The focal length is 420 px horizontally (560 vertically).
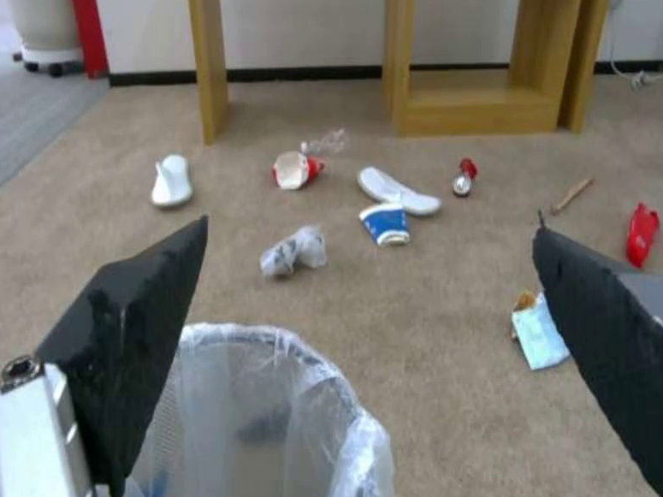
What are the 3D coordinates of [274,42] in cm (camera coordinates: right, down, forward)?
(-26.5, -72.5, 194.9)

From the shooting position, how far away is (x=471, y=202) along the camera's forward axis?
114.3 cm

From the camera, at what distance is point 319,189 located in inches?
47.64

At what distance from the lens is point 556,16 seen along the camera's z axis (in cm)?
146.5

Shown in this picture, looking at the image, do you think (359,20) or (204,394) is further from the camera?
(359,20)

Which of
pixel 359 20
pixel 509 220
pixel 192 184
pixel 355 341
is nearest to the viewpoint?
pixel 355 341

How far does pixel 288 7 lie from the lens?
189.6cm

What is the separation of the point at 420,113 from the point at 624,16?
1342mm

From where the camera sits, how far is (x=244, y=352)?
40.1 centimetres

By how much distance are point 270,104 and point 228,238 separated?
0.855m

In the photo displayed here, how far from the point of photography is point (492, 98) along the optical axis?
1497 millimetres

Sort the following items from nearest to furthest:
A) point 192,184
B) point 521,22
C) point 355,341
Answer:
point 355,341
point 192,184
point 521,22

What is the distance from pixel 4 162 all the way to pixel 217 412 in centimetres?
139.7

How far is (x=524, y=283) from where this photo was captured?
88.9cm

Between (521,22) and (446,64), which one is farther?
(446,64)

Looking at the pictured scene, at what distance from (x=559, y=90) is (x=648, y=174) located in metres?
0.367

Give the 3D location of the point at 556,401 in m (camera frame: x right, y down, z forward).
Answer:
(0.368, 0.187, 0.671)

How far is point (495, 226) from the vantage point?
105.4 cm

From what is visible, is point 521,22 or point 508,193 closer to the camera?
point 508,193

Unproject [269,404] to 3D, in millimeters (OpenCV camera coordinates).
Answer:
(-58, 112, 404)

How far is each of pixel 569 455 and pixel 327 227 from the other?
0.641 metres

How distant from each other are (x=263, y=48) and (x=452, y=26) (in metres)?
0.896

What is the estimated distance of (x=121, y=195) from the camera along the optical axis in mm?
1198
